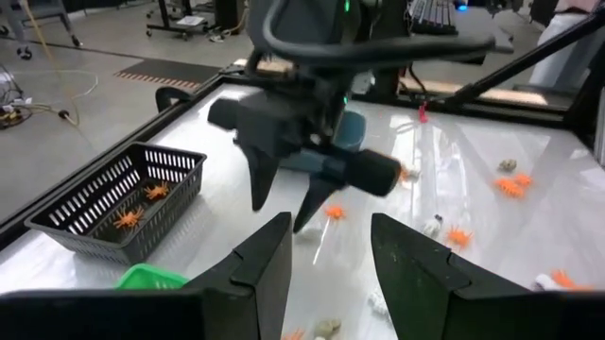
Tap the orange spider at pixel (129, 220) on its side nearest the white bony trinket at pixel (431, 227). Does it scoot right or left as the camera sees it?
Answer: left
Suppose a light puff of air blows the white bony trinket at pixel (431, 227) slightly toward the camera's left. Do the white bony trinket at pixel (431, 227) and the orange spider at pixel (129, 220) end up closer together or further apart?
Answer: closer together
